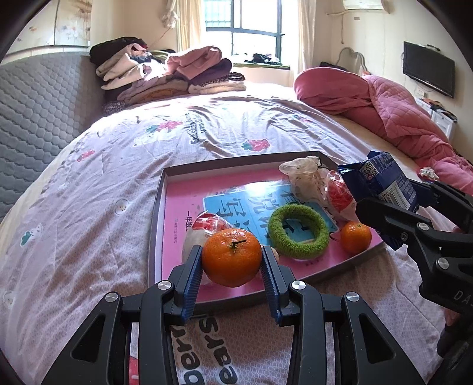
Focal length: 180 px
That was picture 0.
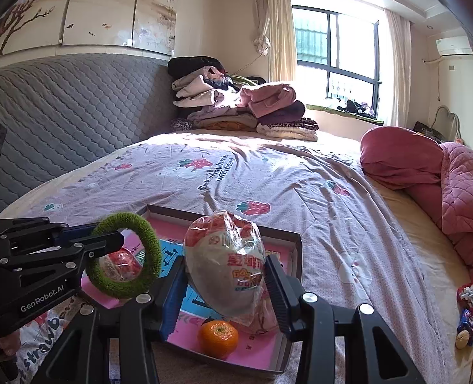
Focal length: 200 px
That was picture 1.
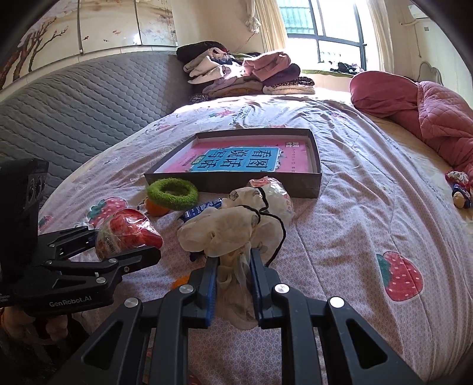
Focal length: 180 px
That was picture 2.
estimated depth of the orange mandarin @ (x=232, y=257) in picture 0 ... 9.8 cm
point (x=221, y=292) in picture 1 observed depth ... 9.3 cm
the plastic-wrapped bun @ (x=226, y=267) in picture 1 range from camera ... 9.4 cm
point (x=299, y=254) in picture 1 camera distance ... 27.6 cm
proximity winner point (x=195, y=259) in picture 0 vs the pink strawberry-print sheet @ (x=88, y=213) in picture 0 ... Point (x=195, y=259) in picture 0
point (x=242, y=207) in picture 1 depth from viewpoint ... 43.4 cm
